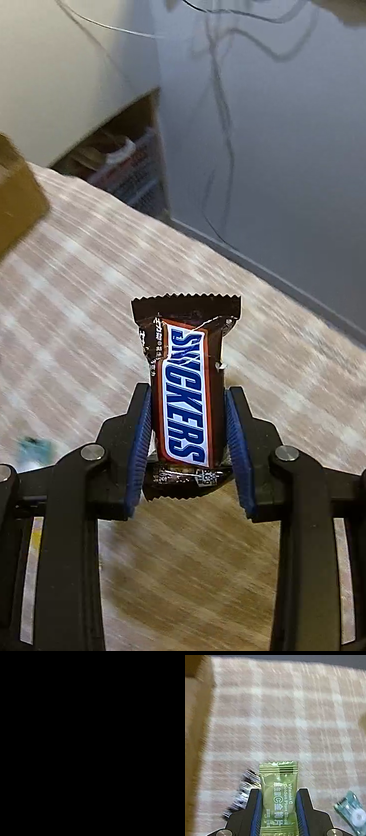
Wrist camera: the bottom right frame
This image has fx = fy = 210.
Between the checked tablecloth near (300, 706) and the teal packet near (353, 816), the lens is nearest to the teal packet.
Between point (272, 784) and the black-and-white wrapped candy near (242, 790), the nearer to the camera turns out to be point (272, 784).
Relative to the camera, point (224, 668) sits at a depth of 236 millimeters.
